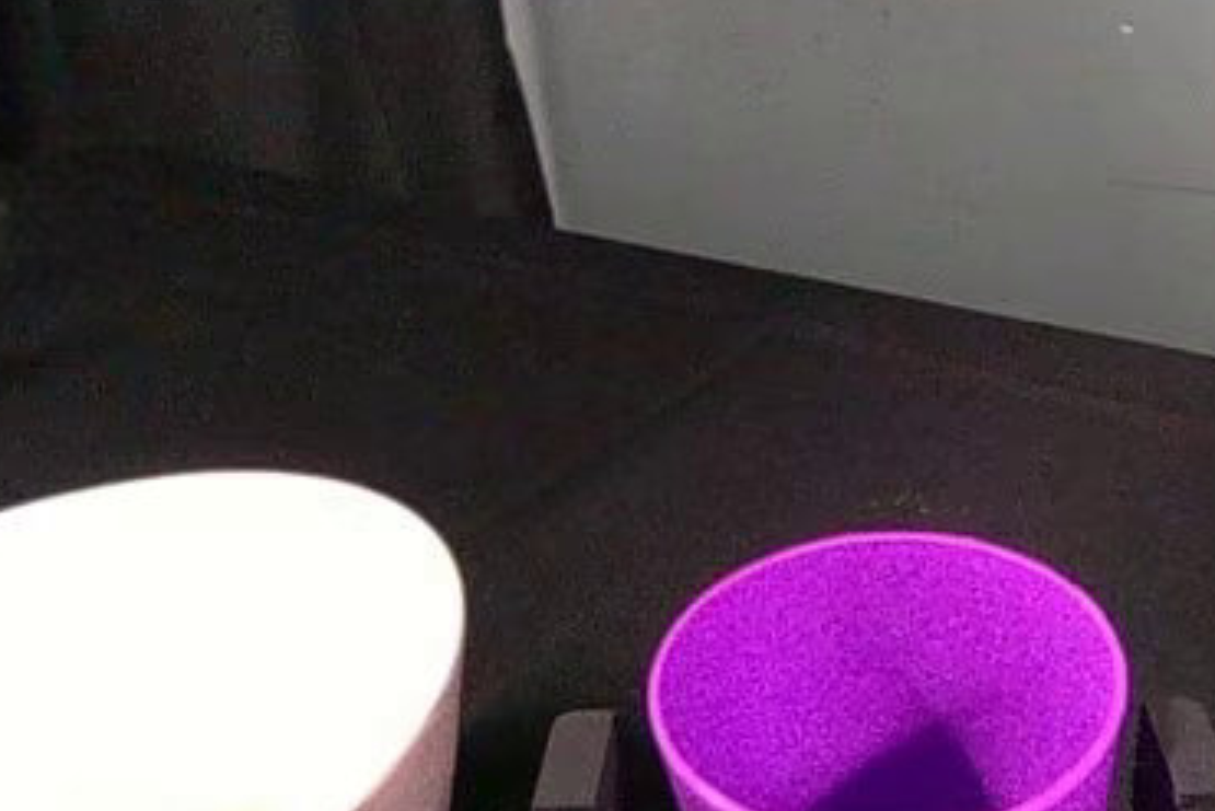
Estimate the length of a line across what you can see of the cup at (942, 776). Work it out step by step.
Physical size ~ 5.5 cm
Edge pixels: (673, 783), (1113, 773)
Size in the image = sqrt((1113 - 673)**2 + (783 - 773)**2) = 440 px
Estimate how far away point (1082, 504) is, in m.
0.355
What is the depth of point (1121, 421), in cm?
39.1
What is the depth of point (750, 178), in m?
0.912
